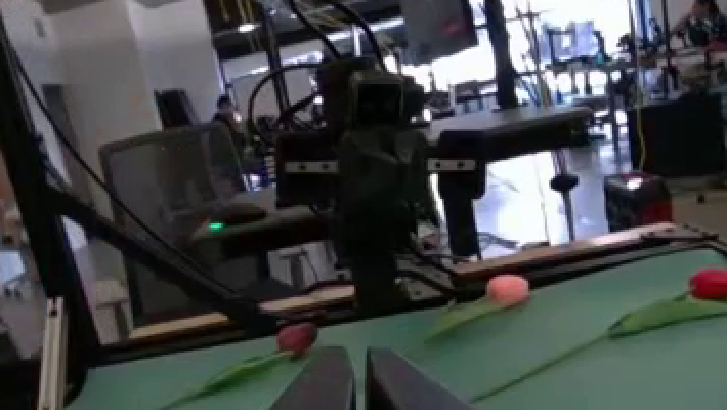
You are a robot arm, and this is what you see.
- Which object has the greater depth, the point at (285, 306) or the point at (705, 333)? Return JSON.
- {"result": "point at (285, 306)"}
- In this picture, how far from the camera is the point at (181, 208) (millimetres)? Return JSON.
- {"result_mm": 2161}
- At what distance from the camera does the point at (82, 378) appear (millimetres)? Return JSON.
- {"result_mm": 738}
